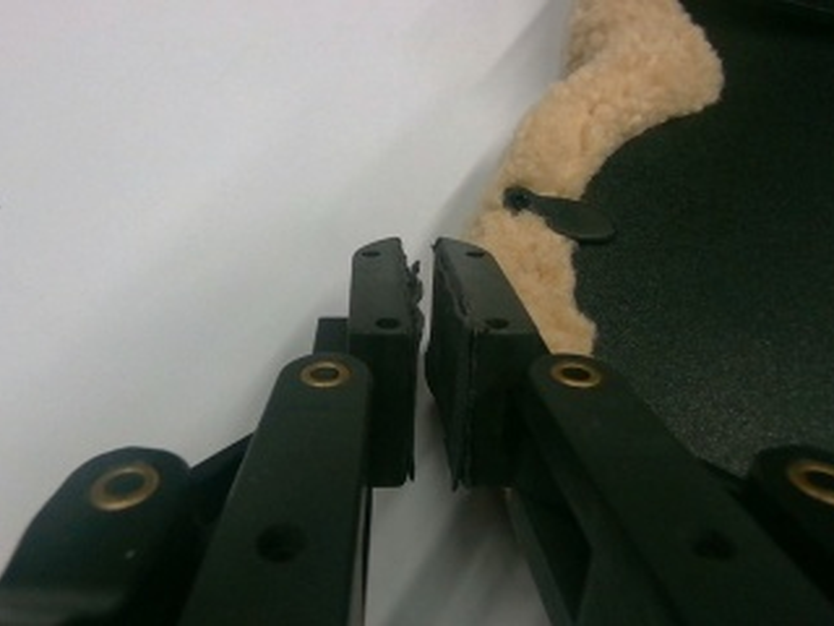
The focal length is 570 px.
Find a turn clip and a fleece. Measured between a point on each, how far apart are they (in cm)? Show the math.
Turn clip: pixel (559, 217), depth ≈ 12.3 cm
Fleece: pixel (626, 79), depth ≈ 13.8 cm
Offset in the image plane ≈ 4.2 cm
Depth offset = 13.8 - 12.3 = 1.5 cm
Total distance = sqrt(offset in the image plane^2 + depth offset^2) = sqrt(4.2^2 + 1.5^2) = 4.5 cm
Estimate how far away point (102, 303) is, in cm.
12.7
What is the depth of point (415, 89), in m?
0.16
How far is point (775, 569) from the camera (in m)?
0.05
